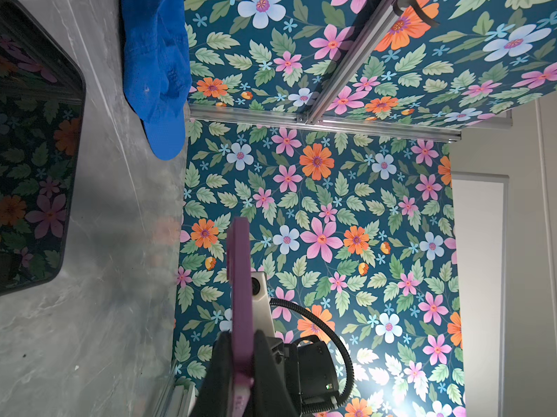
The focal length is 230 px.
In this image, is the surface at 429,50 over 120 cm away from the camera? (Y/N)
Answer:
N
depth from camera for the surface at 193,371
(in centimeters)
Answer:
Around 67.1 cm.
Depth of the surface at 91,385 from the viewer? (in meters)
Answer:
Looks like 0.215 m.
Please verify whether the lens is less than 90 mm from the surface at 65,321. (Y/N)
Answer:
N
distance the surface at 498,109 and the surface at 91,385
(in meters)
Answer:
I get 1.080 m.
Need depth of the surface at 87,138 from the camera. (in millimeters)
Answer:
Depth: 191 mm.
